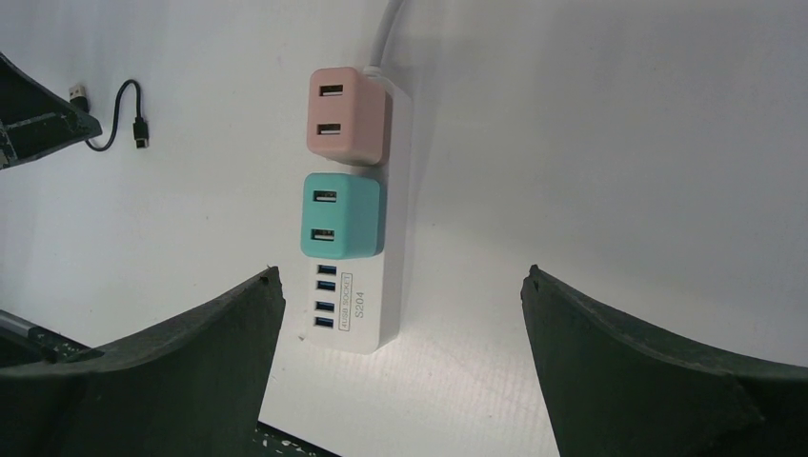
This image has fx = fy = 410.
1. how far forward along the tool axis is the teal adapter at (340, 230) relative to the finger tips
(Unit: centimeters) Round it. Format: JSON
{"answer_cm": 4}
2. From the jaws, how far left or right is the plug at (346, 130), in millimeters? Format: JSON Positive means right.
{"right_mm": -26}
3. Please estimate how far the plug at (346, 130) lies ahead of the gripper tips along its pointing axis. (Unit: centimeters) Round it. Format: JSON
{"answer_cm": 7}
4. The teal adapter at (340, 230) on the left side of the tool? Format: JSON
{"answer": true}
